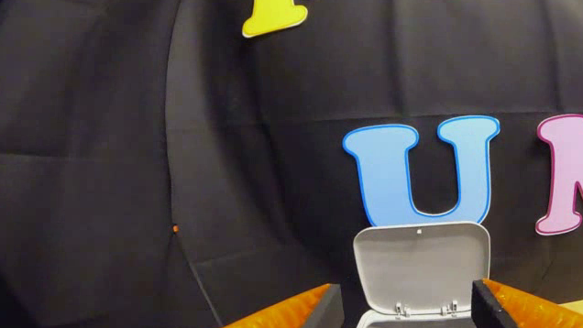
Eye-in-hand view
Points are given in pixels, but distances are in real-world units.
How far from the spot at pixel <416, 275> is the spot at pixel <429, 282>? Reply in plain English. -> Measured point to point, the spot at pixel <429, 282> and the spot at pixel <416, 275> are 27 mm apart.
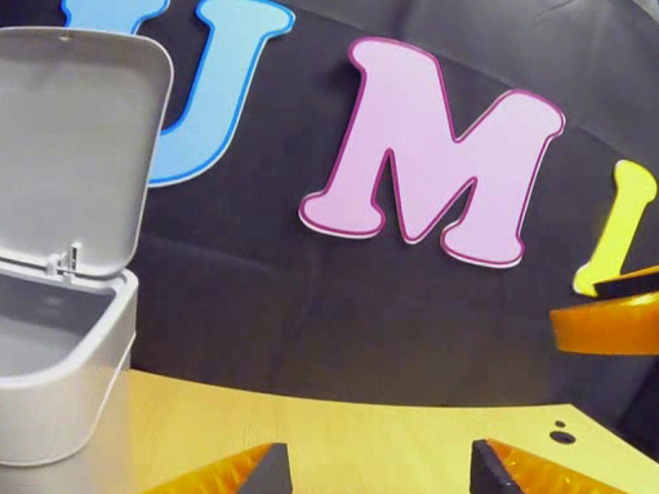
How far from the spot at pixel <464, 444> is the spot at pixel <66, 259>? Reply in plain English. -> Measured point to point, the spot at pixel <66, 259> and the spot at pixel <464, 444> are 629 mm apart.
